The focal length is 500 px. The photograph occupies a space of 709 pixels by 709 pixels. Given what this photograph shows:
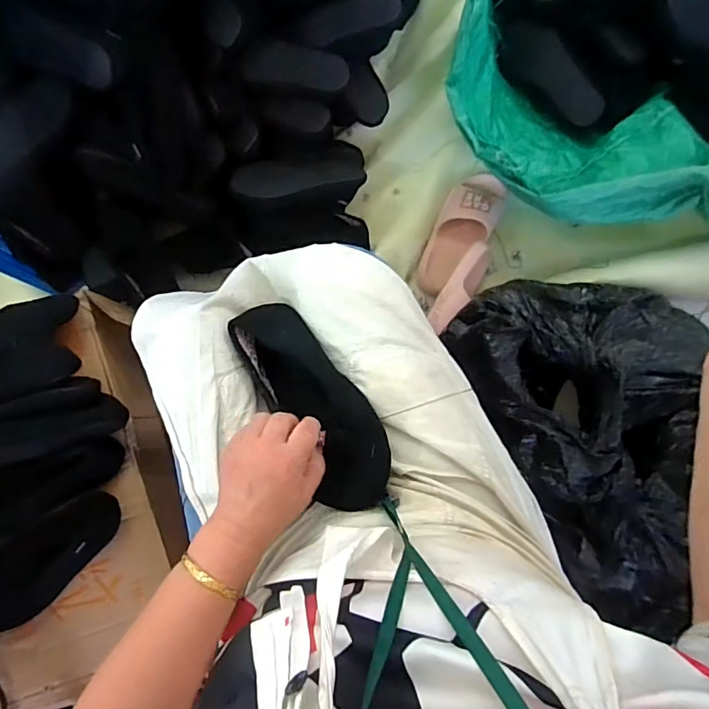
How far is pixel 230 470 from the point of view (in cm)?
43.7

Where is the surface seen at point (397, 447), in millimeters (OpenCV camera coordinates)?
(41, 96, 513)

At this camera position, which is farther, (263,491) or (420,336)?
(420,336)

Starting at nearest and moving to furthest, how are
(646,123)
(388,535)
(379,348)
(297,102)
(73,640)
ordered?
(388,535) → (379,348) → (73,640) → (297,102) → (646,123)

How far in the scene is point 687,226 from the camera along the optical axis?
1.011m

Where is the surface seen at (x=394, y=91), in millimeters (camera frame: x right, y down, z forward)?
(73, -525, 1027)

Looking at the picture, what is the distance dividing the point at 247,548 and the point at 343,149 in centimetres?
79.8

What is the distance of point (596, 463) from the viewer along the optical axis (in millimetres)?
705

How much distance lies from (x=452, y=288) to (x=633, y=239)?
0.469 m

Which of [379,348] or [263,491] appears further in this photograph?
[379,348]

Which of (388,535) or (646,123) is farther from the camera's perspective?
(646,123)

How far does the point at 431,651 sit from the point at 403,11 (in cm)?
93.8

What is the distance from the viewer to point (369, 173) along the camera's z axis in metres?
1.028

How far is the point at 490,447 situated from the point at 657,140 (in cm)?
70.9

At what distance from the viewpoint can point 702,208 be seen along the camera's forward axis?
0.850m

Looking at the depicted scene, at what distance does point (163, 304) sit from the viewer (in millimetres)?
558

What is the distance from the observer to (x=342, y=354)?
0.541m

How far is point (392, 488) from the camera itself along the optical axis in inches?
19.74

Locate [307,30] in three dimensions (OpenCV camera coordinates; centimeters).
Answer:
(-8.1, -52.1, 81.4)

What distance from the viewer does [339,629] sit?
295 millimetres

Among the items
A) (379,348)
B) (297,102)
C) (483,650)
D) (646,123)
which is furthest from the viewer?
(646,123)

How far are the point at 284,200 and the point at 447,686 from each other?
0.775m

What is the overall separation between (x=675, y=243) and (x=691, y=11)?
15.68 inches
